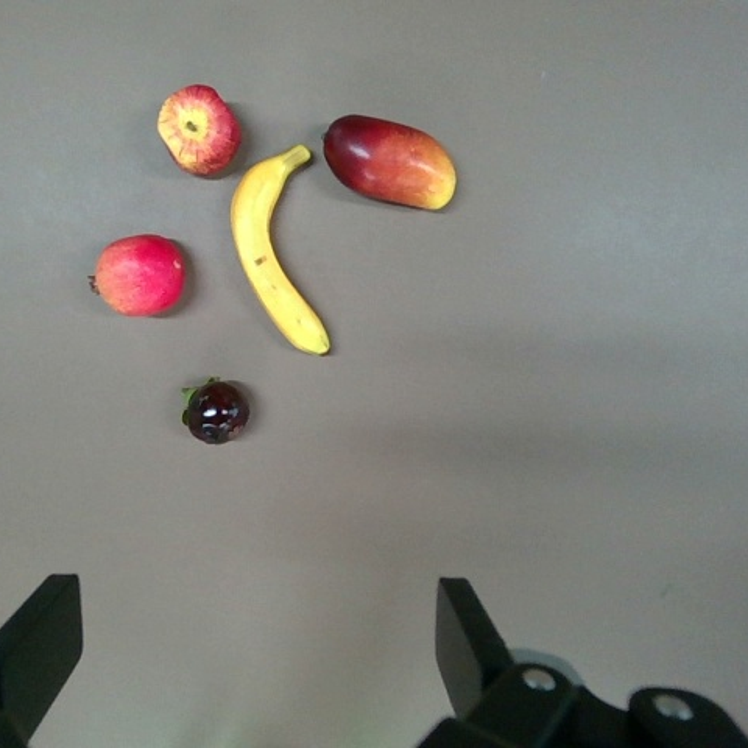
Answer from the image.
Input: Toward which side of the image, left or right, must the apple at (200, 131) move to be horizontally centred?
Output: right
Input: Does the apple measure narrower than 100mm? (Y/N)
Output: Y
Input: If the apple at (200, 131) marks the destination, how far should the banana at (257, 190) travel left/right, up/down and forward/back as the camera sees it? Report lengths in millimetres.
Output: 46 left / 40 up / 32 back
